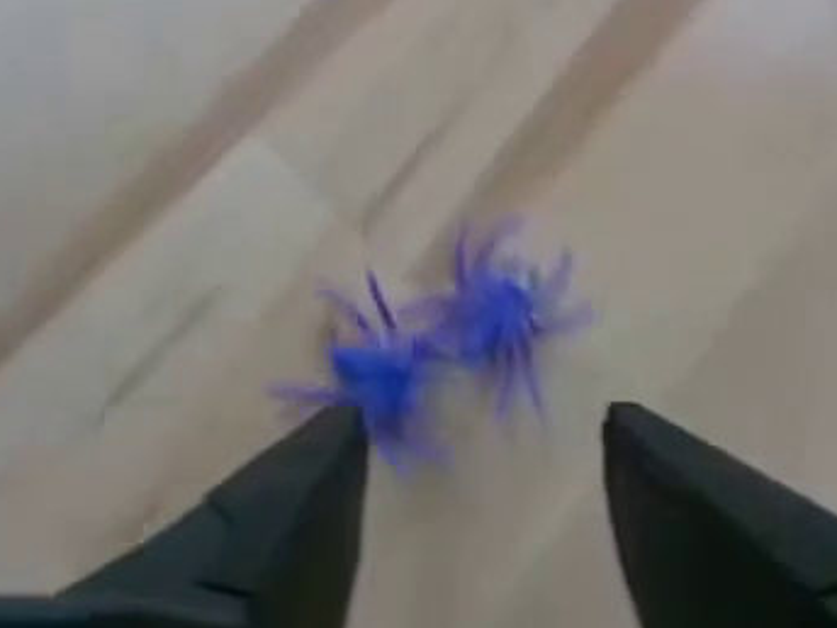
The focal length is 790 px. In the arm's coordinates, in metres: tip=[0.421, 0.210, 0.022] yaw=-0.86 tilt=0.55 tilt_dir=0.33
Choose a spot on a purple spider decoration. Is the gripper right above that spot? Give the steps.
Purple spider decoration: at (385, 361)
Spot straight below the gripper: (444, 441)
Gap right in the image ≈ -0.011 m
Gap up in the image ≈ 0.013 m
Image right, in the arm's axes = (cos(yaw), sin(yaw)) = (cos(-0.86), sin(-0.86)) = (0.652, -0.758)
Image up, in the arm's axes = (-sin(yaw), cos(yaw)) = (0.758, 0.652)
Move = gap right × image right + gap up × image up = -0.011 × (0.652, -0.758) + 0.013 × (0.758, 0.652) = (0.003, 0.017) m
Target = tip + move = (0.421, 0.210) + (0.003, 0.017) = (0.424, 0.227) m
Length of the move = √(0.003² + 0.017²) = 0.017 m
Lined up (within 0.02 m)? 0.017 < 0.02, so yes
